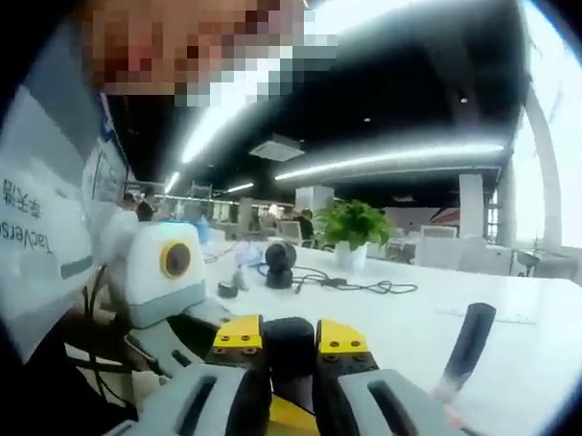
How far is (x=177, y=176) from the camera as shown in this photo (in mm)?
5129

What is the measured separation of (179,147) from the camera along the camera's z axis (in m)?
3.92

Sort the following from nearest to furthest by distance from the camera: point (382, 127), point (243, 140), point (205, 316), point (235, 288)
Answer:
point (205, 316)
point (235, 288)
point (382, 127)
point (243, 140)

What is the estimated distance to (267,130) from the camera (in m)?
3.49

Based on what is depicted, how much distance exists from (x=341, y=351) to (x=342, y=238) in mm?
824

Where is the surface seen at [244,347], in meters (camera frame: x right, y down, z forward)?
(-0.020, 0.053, 0.070)

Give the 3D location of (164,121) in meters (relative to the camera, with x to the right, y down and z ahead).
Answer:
(-2.320, -1.772, 2.883)

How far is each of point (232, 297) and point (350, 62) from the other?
2490mm

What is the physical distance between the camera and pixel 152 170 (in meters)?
4.46

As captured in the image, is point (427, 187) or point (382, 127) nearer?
point (382, 127)

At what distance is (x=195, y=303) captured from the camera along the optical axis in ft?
0.50

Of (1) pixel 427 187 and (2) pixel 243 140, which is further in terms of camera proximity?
(1) pixel 427 187

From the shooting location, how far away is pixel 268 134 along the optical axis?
3.62 meters

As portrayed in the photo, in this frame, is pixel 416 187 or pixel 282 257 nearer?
pixel 282 257

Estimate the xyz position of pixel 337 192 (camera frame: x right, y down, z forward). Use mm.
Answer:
(1205, -683, 5235)

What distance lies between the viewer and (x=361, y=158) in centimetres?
394.8

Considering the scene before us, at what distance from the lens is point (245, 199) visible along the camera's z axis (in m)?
5.39

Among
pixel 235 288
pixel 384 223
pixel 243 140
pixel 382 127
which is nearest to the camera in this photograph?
pixel 235 288

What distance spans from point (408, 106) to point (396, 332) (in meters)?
3.07

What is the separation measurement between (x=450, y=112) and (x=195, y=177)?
19.920ft

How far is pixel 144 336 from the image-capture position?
0.314ft

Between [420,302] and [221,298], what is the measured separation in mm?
539

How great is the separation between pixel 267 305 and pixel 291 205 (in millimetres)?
4887
